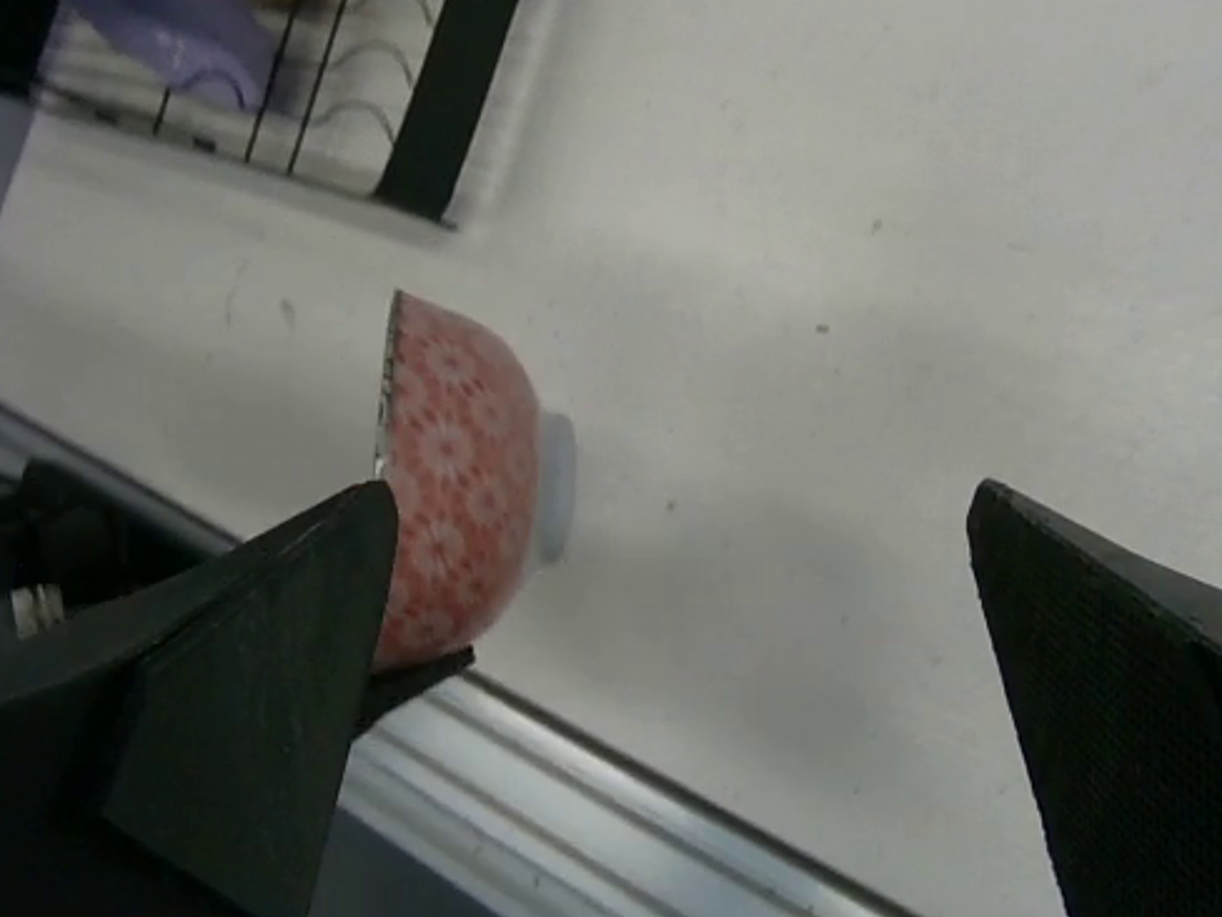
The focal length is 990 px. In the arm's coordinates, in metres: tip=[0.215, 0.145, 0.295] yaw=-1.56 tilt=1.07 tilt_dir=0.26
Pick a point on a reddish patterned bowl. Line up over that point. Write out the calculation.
Reddish patterned bowl: pixel (477, 462)
Going straight down, the gripper lands at: (968, 473)
Offset right in the picture ~ -0.097 m
Offset up in the picture ~ 0.001 m
Picture right, in the arm's axes = (cos(yaw), sin(yaw)) = (cos(-1.56), sin(-1.56)) = (0.011, -1.000)
Picture up, in the arm's axes = (-sin(yaw), cos(yaw)) = (1.000, 0.011)
Move = offset right * picture right + offset up * picture up = -0.097 * (0.011, -1.000) + 0.001 * (1.000, 0.011) = (0.000, 0.097) m
Target = tip + move = (0.215, 0.145) + (0.000, 0.097) = (0.215, 0.242) m
Length of the move = sqrt(0.000**2 + 0.097**2) = 0.097 m
Lined up before the move (within 0.02 m)? 0.097 >= 0.02, so no
